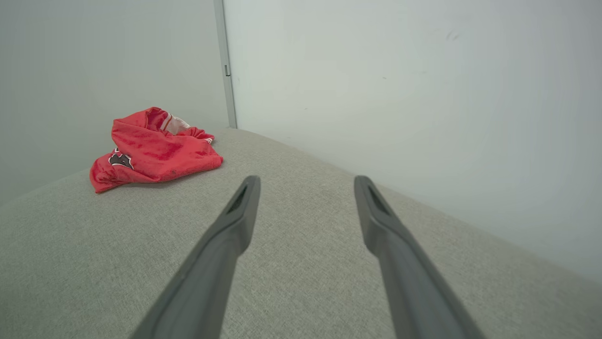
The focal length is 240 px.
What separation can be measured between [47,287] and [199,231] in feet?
0.532

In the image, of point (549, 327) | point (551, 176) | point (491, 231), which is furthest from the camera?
point (491, 231)

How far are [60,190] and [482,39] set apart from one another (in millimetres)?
746

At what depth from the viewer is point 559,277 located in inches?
10.77

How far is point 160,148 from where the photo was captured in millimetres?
410

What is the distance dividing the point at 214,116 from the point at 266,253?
2.282 feet

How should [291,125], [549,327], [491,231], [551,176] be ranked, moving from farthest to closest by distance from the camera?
[291,125]
[491,231]
[551,176]
[549,327]

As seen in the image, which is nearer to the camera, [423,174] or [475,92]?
[475,92]

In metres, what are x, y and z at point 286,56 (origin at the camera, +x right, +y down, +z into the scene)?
(-0.041, -0.314, 0.655)

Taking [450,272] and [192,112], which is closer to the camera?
[450,272]

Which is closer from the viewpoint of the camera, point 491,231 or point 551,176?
point 551,176

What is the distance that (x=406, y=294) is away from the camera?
0.061 metres

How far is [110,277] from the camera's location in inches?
9.65

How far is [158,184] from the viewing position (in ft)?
1.242

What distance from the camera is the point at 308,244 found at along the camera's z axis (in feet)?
0.944

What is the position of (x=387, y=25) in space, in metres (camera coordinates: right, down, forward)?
(0.175, -0.290, 0.467)

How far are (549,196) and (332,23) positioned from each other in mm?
549

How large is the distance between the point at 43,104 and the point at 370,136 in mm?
749

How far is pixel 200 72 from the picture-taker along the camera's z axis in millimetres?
754

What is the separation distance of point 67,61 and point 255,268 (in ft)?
2.101

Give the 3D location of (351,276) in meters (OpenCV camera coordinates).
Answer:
(0.054, 0.116, 0.254)

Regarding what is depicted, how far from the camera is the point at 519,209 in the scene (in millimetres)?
423

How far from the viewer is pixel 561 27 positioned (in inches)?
12.40
